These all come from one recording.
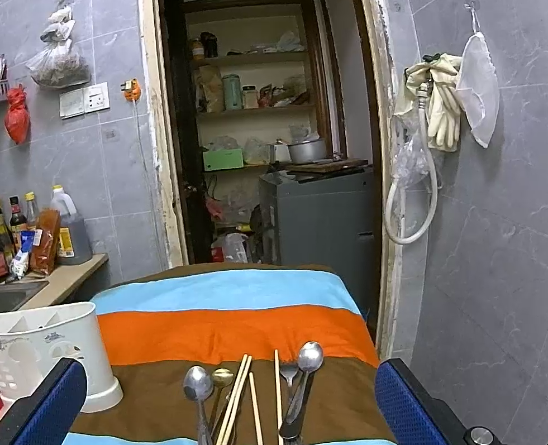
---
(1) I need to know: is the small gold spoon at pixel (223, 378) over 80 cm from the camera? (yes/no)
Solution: no
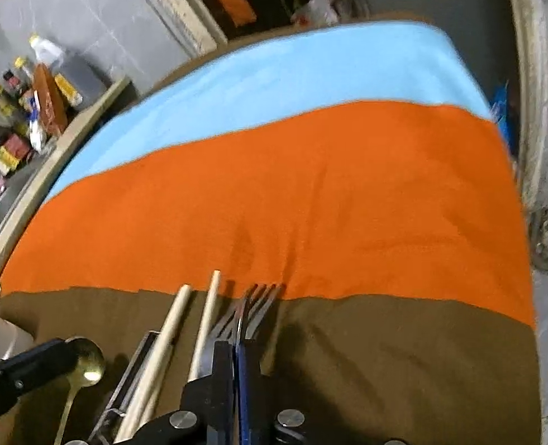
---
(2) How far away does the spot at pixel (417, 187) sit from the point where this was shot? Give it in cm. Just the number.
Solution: 17.8
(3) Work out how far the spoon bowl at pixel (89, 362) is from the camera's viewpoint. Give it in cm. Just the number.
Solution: 16.4
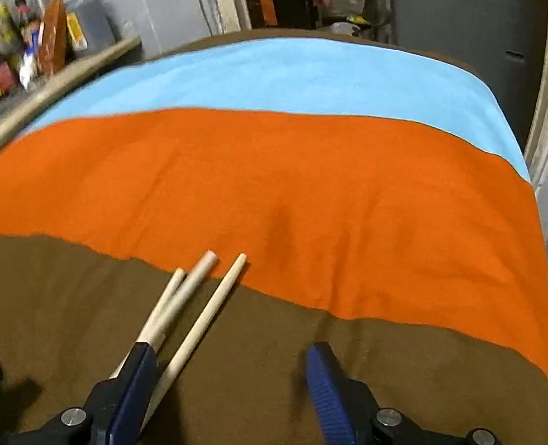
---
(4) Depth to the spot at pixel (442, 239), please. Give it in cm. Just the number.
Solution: 15.7
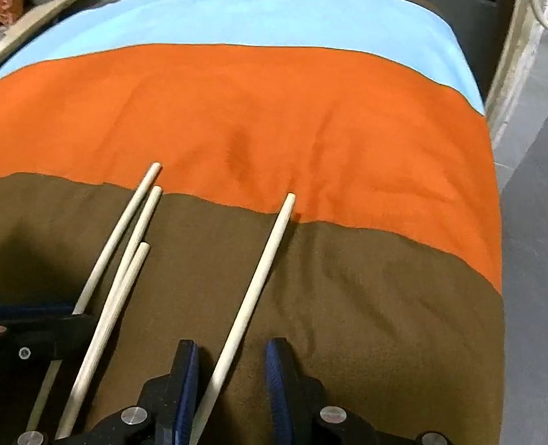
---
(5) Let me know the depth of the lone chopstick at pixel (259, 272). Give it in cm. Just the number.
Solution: 14.0
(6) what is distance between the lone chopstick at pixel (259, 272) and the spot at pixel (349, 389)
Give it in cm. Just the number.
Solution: 6.0
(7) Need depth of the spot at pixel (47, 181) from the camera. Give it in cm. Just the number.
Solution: 18.1
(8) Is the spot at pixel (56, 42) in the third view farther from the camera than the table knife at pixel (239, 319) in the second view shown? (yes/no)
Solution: yes
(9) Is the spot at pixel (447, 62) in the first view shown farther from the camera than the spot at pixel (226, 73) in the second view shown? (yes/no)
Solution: yes
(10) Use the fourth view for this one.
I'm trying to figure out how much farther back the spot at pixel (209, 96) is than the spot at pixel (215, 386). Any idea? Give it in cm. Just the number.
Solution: 9.9
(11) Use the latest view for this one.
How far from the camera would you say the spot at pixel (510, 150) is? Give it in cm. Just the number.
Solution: 75.5
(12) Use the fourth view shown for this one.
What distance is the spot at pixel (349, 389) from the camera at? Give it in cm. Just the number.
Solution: 11.5
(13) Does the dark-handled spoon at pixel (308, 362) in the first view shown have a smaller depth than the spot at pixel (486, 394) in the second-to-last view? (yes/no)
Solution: no
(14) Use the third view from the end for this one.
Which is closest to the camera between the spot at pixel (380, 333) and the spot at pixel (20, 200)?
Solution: spot at pixel (380, 333)
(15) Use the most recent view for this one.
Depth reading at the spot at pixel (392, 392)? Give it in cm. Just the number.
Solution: 11.5
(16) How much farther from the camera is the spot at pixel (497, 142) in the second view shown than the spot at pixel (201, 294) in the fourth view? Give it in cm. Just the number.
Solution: 6.6
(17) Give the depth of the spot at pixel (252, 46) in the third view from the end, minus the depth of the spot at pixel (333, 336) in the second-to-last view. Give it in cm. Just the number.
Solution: 24.7
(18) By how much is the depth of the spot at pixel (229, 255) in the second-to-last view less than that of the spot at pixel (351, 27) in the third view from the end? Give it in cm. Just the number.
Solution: 16.0
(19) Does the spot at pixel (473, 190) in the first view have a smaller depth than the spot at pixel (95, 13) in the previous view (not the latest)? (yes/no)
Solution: no
